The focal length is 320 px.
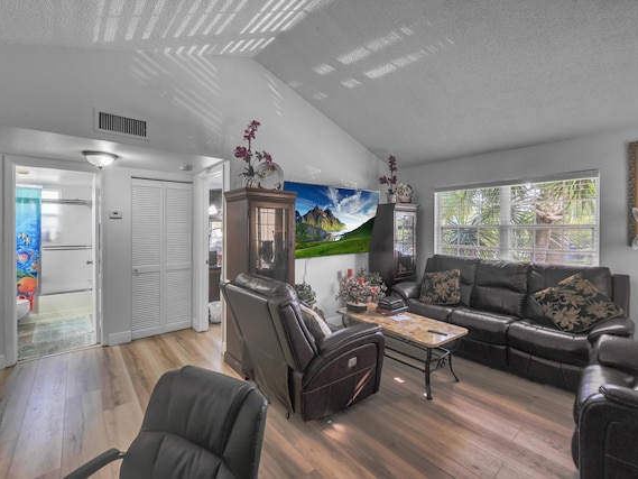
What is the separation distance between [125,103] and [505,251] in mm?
4396

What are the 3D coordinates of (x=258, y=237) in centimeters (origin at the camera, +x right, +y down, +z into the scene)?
(-59, -2, 307)

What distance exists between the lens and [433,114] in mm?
3551

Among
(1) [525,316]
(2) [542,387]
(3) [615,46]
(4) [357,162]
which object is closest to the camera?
(3) [615,46]

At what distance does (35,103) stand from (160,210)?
1749 millimetres

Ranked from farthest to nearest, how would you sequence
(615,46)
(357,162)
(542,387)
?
(357,162) → (542,387) → (615,46)

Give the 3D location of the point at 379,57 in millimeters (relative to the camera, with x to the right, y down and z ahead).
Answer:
(570, -1710, 2975)

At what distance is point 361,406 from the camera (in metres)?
2.48

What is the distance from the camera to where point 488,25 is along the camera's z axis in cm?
237

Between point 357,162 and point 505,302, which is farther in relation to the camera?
point 357,162

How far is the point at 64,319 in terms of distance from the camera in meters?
4.64

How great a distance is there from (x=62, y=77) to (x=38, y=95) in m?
0.22

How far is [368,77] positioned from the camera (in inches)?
130

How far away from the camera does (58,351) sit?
3.46m

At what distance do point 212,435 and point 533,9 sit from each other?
122 inches

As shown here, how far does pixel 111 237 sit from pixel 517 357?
441cm

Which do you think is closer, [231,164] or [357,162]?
[231,164]

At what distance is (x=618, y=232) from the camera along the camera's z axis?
3.11 m

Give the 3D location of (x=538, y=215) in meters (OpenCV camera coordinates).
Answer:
(2.58, -0.28, 3.70)

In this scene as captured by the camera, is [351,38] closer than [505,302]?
Yes

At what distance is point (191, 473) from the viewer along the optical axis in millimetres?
1050

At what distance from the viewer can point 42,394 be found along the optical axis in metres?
2.64

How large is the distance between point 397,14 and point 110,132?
98.8 inches
